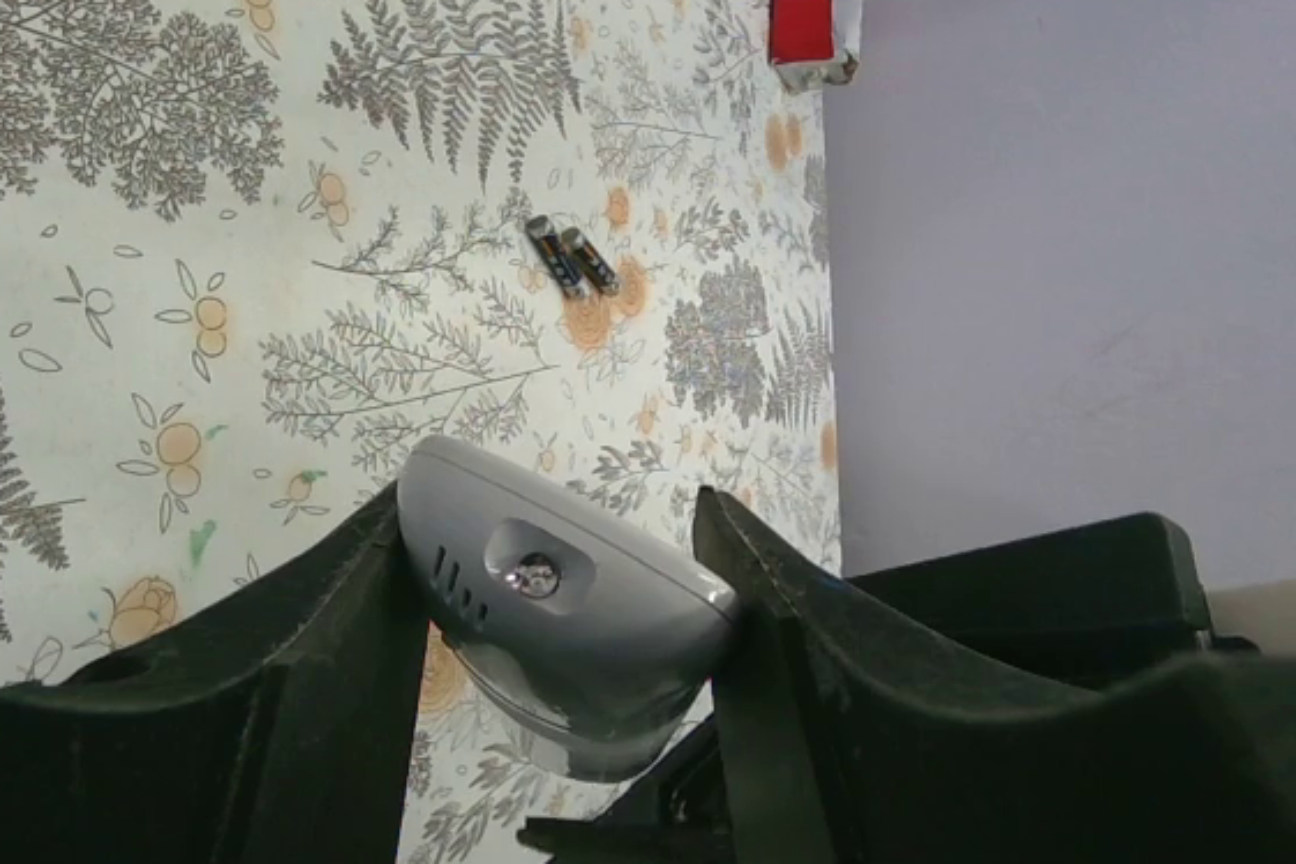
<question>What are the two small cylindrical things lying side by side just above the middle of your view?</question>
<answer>Two batteries</answer>
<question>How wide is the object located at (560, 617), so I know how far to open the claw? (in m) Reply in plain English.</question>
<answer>My estimate is 0.039 metres.</answer>
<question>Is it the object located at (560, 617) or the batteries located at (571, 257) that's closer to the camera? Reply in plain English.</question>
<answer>The nearer one is the object located at (560, 617).</answer>
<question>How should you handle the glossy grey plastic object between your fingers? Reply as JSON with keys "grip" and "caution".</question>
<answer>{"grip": "firm but gentle, with a finger on each side", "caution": "avoid squeezing hard, as the smooth casing could slip or crack"}</answer>
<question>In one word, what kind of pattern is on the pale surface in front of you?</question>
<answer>Botanical</answer>
